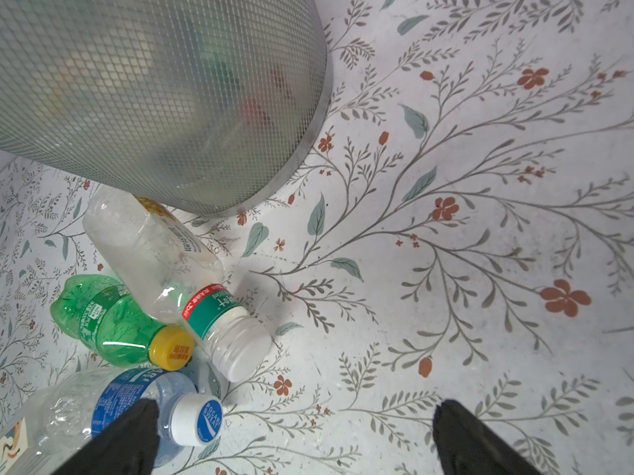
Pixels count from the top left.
What distance along the pointing axis separates the jaws from the green bottle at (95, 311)?

Looks like 0.138 m.

Relative move from jaws to the white cap at (196, 423)?

0.067 m to the left, 0.096 m down and 0.064 m forward to get there.

Compared with the jaws, is the green bottle on the left or the right?

Hmm, left.

Compute the x-y correction (gripper frame, no approach) needed to point the gripper at the white label at (6, 451).

Go 0.267 m to the left and 0.186 m down.

What's the distance from the claw tips to the yellow cap at (173, 345)?

About 0.165 m.

how much further does the gripper need to advance to be level with the white label at (6, 451)

0.101 m.

